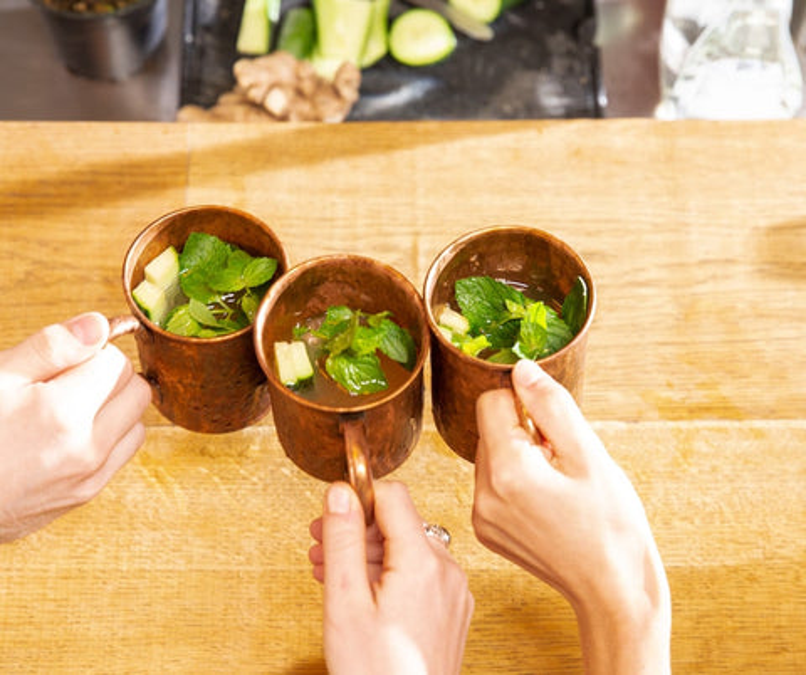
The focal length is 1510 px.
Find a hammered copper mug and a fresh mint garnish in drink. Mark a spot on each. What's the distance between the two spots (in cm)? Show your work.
Hammered copper mug: at (363, 420), depth ≈ 67.7 cm
Fresh mint garnish in drink: at (511, 319), depth ≈ 71.6 cm
Gap in the image plane ≈ 8.2 cm
Depth gap = 71.6 − 67.7 = 3.9 cm
Total distance = √(gap in the image plane² + depth gap²) = √(8.2² + 3.9²) = 9.1 cm
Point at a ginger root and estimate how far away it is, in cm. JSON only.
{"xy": [282, 93], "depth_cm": 114.0}
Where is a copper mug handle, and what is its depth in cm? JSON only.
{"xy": [358, 464], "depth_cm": 66.4}
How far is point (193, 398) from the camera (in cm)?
72.7
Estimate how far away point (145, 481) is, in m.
0.773
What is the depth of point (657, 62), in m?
1.201
